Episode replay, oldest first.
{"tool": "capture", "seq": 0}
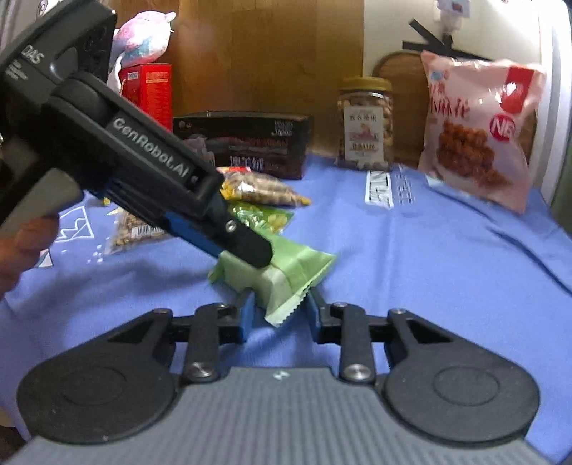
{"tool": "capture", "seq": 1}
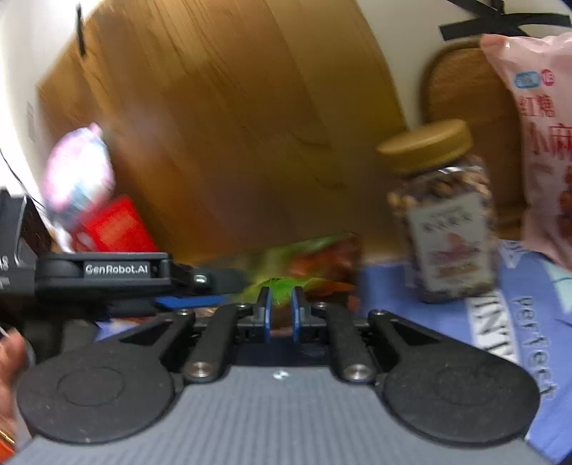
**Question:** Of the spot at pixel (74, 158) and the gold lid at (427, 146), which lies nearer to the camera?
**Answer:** The gold lid at (427, 146).

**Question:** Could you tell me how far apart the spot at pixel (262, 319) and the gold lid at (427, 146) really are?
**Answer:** 146mm.

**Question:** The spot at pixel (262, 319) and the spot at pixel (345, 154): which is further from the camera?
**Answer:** The spot at pixel (345, 154).

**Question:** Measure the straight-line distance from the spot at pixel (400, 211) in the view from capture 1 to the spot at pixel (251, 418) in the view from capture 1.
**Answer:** 173mm.

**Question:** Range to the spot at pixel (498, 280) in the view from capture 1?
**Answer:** 173mm.

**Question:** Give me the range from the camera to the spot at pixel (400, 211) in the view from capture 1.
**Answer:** 179mm.

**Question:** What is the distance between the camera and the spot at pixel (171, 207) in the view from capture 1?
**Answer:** 381mm.

